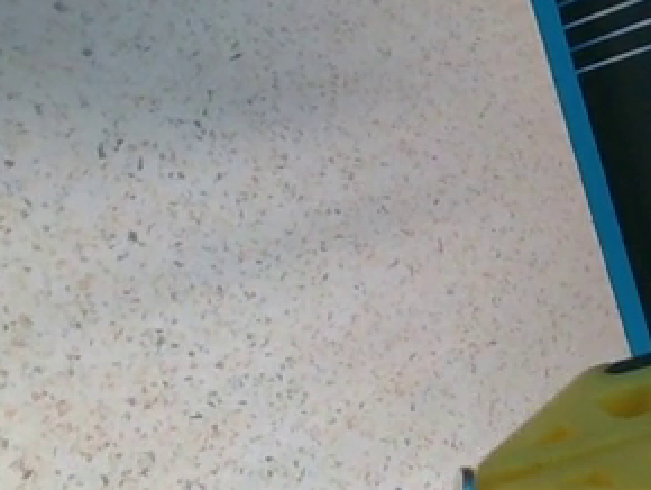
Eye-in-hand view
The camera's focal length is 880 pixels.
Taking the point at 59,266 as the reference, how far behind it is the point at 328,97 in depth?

I'd say 12.2 centimeters.

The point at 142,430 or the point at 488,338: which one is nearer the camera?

It looks like the point at 142,430 is nearer.

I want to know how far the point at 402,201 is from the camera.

Roughly 45.0 centimeters.

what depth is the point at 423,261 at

Roughly 45.0 centimeters from the viewpoint.

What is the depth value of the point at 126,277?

Its depth is about 31.9 centimeters.

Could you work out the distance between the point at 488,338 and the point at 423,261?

roughly 6.6 centimeters

